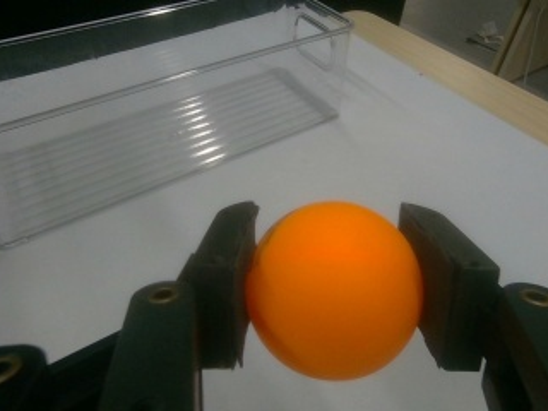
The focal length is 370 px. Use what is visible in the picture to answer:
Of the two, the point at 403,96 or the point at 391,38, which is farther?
the point at 391,38

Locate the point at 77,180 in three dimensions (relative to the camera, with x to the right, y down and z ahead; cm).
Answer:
(-13.1, -1.7, 25.6)

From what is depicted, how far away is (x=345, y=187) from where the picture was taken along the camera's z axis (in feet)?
0.816

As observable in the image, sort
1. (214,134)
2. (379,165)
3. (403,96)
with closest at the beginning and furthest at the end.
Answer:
(379,165)
(214,134)
(403,96)

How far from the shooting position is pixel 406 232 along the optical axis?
89 millimetres

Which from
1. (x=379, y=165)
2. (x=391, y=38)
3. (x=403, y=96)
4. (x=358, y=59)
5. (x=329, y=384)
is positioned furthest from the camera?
(x=391, y=38)

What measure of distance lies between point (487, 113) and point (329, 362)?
30.7 centimetres

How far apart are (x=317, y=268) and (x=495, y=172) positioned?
0.791 ft

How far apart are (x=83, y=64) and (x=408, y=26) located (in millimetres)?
2130

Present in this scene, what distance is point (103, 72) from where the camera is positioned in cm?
27.6

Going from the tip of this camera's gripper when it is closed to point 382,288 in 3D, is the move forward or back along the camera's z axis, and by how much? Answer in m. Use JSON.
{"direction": "back", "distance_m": 0.043}

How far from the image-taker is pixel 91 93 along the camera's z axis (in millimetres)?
282

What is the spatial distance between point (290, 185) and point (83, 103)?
12.8 centimetres

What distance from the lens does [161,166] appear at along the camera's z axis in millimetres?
264

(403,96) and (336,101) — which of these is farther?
(403,96)

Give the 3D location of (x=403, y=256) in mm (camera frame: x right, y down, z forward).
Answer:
(27, 10, 76)

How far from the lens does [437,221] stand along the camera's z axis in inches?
3.33

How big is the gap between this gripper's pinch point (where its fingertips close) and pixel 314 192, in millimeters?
136

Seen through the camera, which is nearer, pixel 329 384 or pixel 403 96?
pixel 329 384

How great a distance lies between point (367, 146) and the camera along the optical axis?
0.911 ft

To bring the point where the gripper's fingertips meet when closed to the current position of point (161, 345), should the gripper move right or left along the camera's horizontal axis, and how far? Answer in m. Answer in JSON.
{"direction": "left", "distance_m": 0.031}

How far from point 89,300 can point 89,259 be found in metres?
0.027

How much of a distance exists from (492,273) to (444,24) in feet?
7.742

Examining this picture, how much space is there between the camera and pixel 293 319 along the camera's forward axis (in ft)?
0.234

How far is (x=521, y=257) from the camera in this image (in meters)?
0.208

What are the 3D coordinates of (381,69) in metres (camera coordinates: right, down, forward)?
(0.103, -0.131, 0.352)

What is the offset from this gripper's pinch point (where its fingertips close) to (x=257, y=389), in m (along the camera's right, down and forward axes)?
(-0.022, 0.076, 0.055)
